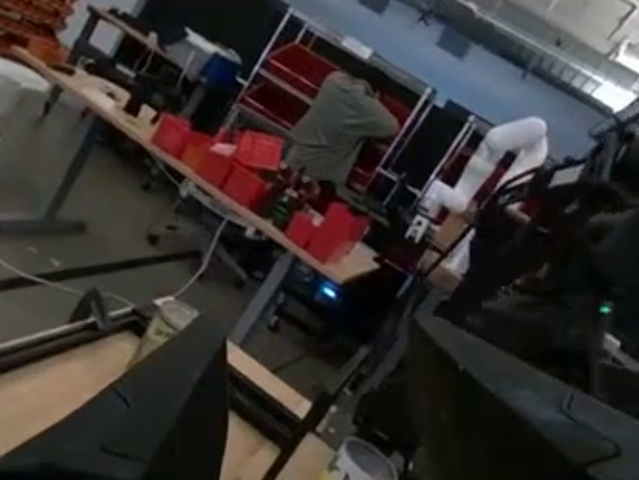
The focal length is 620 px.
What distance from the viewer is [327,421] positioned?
923mm

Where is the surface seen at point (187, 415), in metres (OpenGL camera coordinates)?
(-0.015, -0.020, -0.070)

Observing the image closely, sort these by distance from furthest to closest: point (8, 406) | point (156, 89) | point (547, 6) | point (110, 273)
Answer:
point (547, 6)
point (110, 273)
point (156, 89)
point (8, 406)

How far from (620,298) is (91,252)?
3101 mm

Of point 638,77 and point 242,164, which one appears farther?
point 638,77

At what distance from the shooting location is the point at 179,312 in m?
0.788

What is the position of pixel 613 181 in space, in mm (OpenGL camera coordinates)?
(236, 47, -519)

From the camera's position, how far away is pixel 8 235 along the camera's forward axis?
287.8 centimetres

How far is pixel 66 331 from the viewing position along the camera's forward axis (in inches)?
29.82

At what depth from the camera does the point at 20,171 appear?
141.99 inches

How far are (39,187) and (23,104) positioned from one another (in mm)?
626

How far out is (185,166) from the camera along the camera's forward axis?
97.71 inches

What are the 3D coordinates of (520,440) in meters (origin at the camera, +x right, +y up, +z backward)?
(0.022, -0.022, -0.071)

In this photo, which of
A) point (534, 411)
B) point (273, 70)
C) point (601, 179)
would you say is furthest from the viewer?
point (273, 70)

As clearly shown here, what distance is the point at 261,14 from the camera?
494.0 cm

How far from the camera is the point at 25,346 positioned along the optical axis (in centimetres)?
68.2

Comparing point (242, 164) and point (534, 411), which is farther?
point (242, 164)

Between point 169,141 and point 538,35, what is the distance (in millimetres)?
3220

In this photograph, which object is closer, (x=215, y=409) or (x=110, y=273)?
(x=215, y=409)

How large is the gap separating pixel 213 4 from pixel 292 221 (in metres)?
3.281

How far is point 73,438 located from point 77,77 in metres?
3.037

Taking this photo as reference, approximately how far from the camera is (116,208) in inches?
156.27

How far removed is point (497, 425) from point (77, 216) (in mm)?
3742
